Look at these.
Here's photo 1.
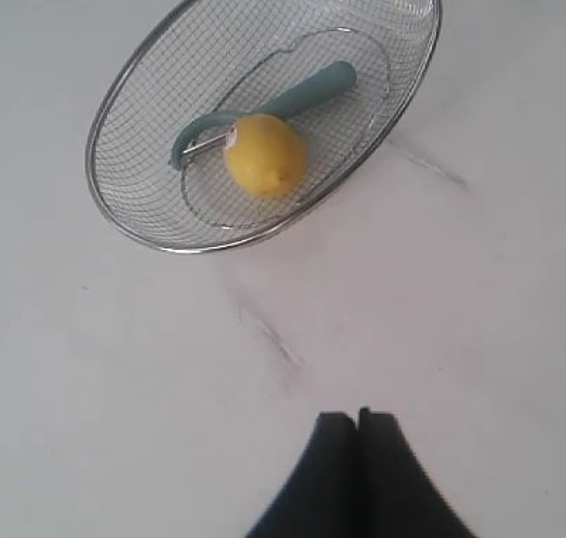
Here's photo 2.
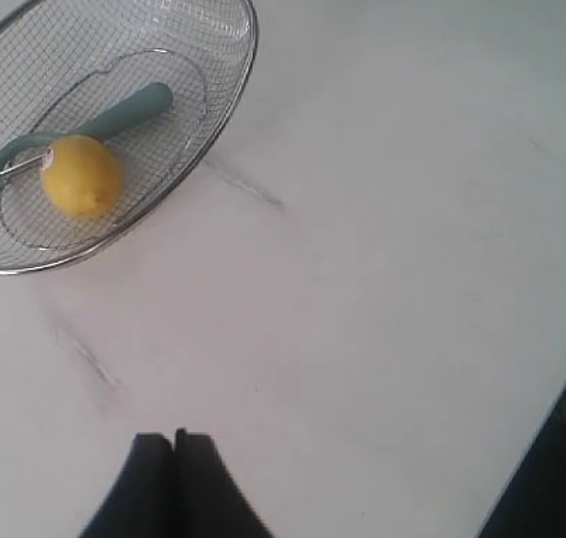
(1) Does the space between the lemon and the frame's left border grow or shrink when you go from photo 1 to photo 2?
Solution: shrink
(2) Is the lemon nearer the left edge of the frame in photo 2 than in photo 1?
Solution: yes
